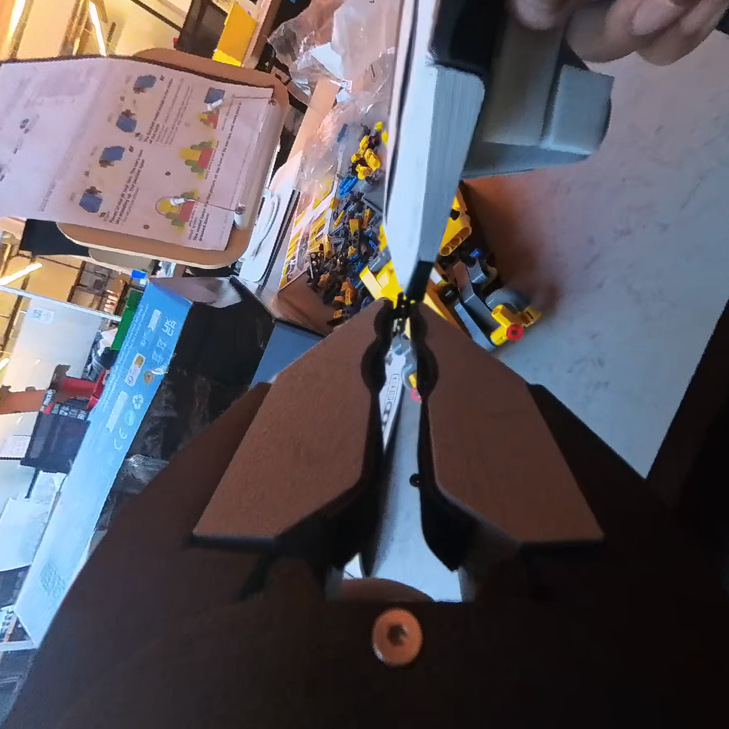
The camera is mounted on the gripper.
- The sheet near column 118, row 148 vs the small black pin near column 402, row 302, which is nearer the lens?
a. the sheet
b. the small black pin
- b
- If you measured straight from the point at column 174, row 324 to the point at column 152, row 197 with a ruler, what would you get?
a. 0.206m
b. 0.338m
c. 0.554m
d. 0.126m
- b
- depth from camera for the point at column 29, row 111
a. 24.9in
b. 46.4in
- a
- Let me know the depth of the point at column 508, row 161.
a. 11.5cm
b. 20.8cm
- a
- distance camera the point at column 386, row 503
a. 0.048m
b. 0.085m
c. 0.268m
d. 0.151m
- c
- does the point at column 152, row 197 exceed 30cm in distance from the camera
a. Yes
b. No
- a
